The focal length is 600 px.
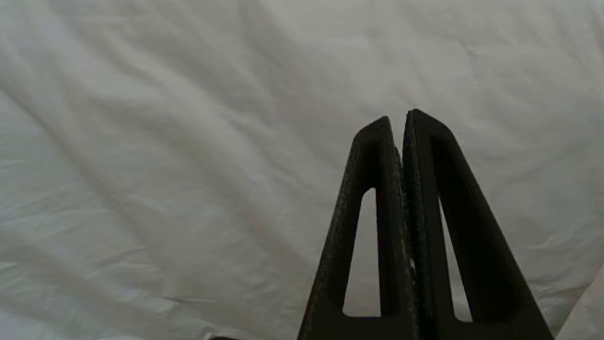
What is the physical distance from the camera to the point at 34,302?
607mm

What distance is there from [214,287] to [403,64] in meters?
0.29

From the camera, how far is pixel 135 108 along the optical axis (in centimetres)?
52.3

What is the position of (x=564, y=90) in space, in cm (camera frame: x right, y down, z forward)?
(22.0, -6.6, 49.0)

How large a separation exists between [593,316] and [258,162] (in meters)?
0.33

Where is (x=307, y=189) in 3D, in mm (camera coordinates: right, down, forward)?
(7, 17, 537)

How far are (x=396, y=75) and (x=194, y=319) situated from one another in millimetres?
335

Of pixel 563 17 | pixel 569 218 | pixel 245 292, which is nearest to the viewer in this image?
pixel 563 17

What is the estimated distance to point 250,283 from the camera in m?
0.61

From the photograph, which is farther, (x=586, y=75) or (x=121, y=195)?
(x=121, y=195)

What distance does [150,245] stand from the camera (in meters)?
0.58

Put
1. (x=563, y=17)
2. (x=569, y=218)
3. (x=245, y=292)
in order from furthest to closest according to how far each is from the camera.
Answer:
1. (x=245, y=292)
2. (x=569, y=218)
3. (x=563, y=17)

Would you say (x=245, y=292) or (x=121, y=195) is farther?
(x=245, y=292)

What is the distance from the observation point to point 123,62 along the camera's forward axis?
20.31 inches

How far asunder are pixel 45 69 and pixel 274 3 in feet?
0.65

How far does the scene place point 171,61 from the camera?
0.52 meters

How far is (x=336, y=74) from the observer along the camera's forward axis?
49.6 centimetres

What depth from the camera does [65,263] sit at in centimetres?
58.5

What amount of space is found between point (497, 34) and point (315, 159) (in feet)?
0.61

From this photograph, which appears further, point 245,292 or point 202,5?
point 245,292

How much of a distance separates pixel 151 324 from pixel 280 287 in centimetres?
14.3

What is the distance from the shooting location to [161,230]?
1.882ft

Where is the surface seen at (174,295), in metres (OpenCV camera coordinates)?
(-0.127, 0.126, 0.623)
